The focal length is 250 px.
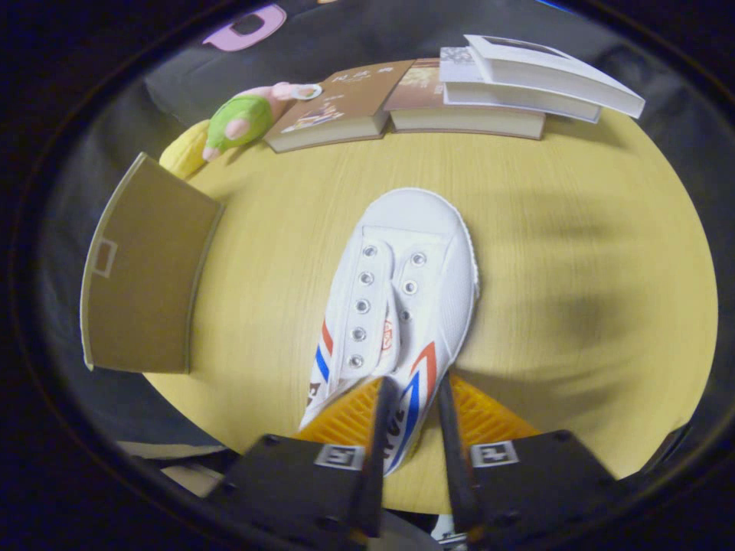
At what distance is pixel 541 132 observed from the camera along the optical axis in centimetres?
16.9

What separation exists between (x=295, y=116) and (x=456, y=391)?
0.40m

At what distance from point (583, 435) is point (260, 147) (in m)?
0.58

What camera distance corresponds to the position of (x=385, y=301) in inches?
5.85

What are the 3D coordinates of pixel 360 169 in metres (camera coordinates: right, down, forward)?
(-0.012, -0.126, 0.241)

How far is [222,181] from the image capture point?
0.36 metres

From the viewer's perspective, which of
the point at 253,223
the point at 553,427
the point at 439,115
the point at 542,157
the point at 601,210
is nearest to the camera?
the point at 553,427

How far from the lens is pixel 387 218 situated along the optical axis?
164 mm

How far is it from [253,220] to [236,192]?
97 mm

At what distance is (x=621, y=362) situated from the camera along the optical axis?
106 mm

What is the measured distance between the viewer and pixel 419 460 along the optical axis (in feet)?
0.47

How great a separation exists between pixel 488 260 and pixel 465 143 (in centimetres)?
14.5

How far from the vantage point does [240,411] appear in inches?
8.76

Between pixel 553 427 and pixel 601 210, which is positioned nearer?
pixel 553 427

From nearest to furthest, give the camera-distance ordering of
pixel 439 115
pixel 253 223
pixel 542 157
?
1. pixel 542 157
2. pixel 439 115
3. pixel 253 223

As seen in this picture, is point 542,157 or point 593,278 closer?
point 593,278

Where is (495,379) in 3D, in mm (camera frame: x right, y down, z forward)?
(87, 85, 147)

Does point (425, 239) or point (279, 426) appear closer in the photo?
point (425, 239)

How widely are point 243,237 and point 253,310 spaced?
0.11 m

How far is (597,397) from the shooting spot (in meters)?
0.11

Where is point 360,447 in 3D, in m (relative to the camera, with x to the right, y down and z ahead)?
(-0.006, 0.070, 0.071)

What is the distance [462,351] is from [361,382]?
2.96 inches

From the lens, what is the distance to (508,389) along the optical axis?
0.14 metres
